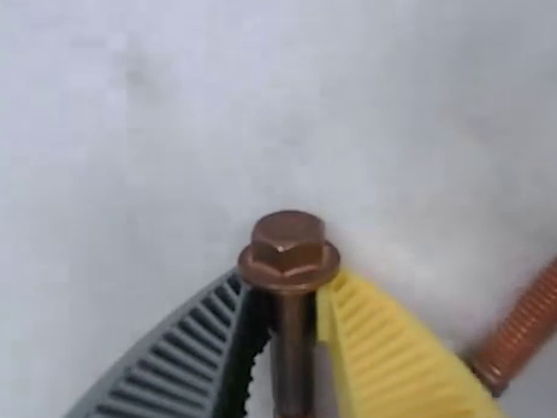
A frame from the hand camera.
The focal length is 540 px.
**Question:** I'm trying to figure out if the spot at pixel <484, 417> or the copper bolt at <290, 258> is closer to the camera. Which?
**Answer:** spot at pixel <484, 417>

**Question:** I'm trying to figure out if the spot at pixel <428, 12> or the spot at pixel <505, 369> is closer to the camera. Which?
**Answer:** spot at pixel <428, 12>

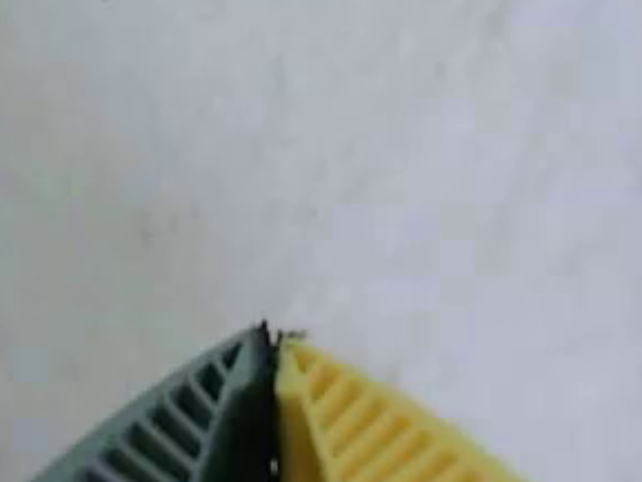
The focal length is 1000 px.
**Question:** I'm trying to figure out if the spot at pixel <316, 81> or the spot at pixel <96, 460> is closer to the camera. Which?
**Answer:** spot at pixel <96, 460>

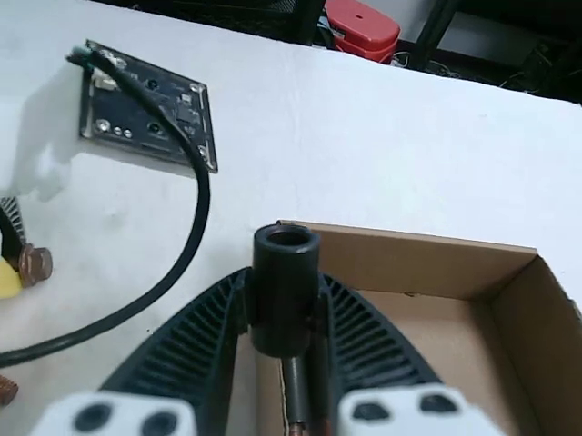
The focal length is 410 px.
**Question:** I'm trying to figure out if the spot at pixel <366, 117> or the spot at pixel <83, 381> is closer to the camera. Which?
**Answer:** spot at pixel <83, 381>

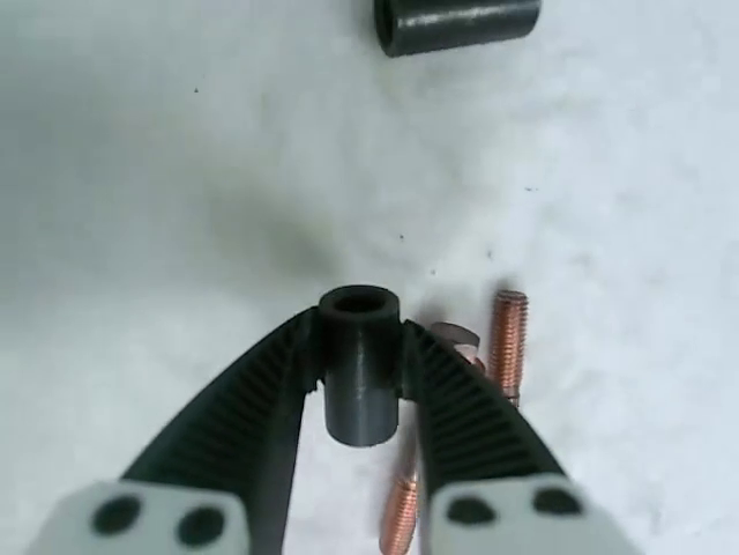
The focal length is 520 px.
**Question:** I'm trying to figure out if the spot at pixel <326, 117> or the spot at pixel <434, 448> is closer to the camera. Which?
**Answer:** spot at pixel <434, 448>

